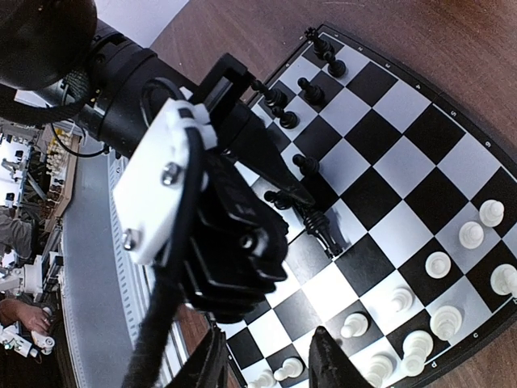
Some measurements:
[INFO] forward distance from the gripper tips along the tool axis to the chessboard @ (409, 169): 0.092 m
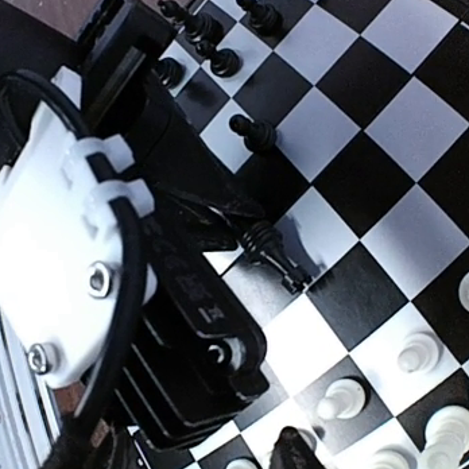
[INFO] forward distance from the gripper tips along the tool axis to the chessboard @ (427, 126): 0.097 m
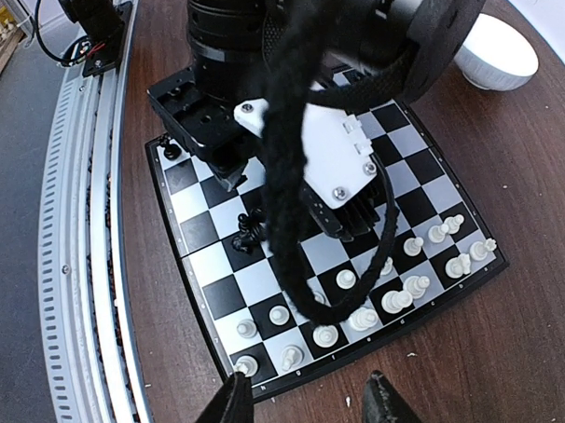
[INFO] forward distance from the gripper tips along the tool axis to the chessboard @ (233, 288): 0.151 m
